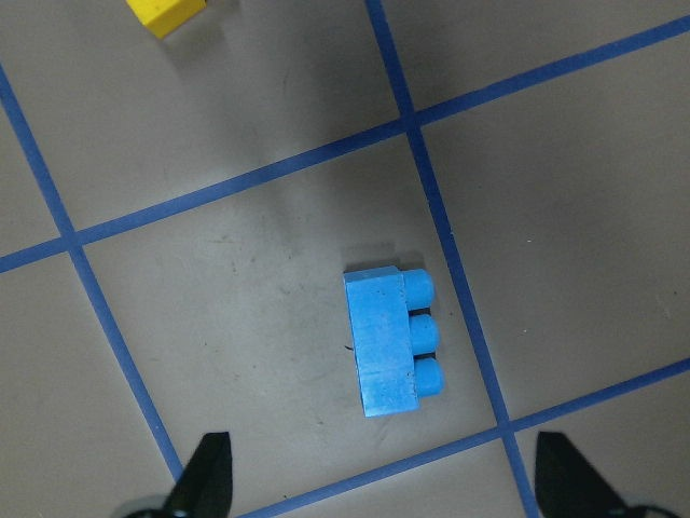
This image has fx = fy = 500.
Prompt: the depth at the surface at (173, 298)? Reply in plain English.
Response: Estimated at 34 centimeters.

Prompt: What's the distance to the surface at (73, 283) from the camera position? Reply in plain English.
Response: Looks like 33 centimeters.

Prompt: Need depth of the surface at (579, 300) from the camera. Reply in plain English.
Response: It's about 36 centimeters away.

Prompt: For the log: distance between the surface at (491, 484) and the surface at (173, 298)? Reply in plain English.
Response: I get 27 centimeters.

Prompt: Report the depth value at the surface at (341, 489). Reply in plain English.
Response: Around 37 centimeters.

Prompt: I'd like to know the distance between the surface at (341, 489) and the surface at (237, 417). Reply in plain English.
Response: Roughly 10 centimeters.

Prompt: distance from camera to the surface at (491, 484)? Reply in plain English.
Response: Looks like 38 centimeters.

